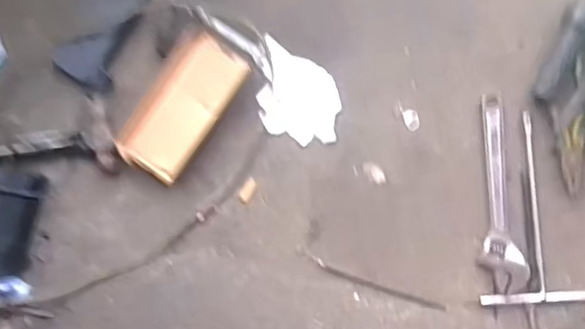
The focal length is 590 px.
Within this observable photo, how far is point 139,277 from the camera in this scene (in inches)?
35.71

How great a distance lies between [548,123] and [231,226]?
19.02 inches

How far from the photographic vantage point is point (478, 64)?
871mm

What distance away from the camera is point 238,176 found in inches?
35.93

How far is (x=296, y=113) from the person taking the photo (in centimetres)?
90.1

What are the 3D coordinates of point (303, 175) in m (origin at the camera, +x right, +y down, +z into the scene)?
(0.016, 0.017, 0.901)

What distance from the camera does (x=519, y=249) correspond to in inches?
33.50

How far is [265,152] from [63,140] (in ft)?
1.03

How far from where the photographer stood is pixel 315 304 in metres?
0.88

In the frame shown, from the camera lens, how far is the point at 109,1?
92.9cm

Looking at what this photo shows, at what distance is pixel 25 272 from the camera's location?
931mm

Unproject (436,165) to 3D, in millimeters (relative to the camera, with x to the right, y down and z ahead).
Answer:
(210, 1, 874)

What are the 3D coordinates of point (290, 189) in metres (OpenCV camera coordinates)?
(-0.003, 0.038, 0.903)

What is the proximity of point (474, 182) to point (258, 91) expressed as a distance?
343mm

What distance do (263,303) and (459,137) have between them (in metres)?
0.38

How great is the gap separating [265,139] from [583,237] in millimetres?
474

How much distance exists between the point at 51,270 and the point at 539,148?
0.75 meters

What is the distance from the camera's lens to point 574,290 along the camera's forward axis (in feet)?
2.75
